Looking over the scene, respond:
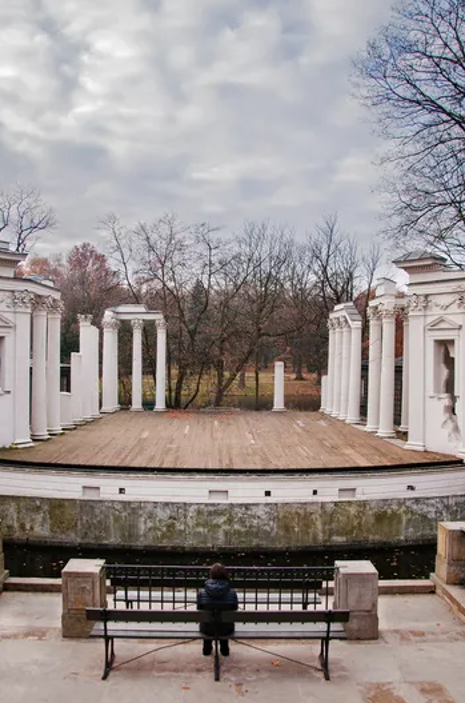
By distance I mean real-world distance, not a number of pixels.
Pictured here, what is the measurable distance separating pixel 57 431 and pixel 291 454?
8651 millimetres

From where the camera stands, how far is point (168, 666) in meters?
6.47

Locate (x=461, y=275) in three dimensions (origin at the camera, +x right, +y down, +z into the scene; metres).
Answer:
(6.69, -2.22, 17.98)

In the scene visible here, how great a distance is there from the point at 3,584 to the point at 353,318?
2161cm

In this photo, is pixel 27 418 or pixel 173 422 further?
pixel 173 422

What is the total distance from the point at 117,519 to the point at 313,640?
7685mm

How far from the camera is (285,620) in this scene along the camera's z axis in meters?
6.40

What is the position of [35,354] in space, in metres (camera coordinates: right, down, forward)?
(-6.60, 0.09, 20.30)

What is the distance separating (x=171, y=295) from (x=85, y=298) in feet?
29.9

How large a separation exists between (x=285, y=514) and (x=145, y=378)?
31.1 m

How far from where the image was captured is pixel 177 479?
1521 centimetres

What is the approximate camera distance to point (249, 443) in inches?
814

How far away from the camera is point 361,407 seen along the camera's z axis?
3329cm

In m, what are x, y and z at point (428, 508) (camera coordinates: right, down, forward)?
(4.69, 3.77, 14.68)

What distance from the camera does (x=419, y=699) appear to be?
5.83 m

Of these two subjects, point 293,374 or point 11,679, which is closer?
point 11,679

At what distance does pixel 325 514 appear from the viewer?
14060 mm

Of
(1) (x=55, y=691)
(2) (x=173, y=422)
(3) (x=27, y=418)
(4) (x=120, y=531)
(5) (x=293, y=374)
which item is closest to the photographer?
(1) (x=55, y=691)

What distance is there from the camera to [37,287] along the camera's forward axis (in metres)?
19.3

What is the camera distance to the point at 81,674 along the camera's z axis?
20.4 ft

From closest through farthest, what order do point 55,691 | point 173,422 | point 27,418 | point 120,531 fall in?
point 55,691 → point 120,531 → point 27,418 → point 173,422

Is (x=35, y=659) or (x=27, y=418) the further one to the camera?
(x=27, y=418)

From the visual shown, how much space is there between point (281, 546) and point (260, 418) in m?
15.0
